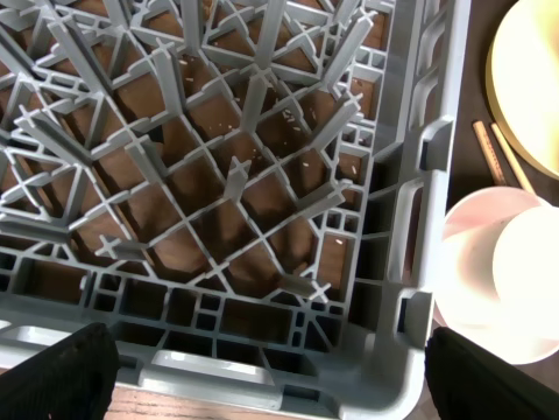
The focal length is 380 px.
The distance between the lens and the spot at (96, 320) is 24 centimetres.
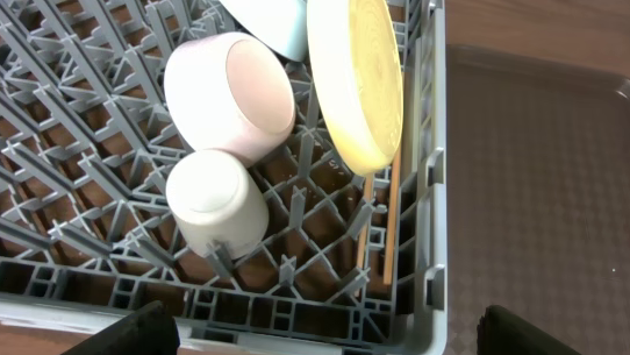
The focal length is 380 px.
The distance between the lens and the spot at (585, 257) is 38 centimetres.
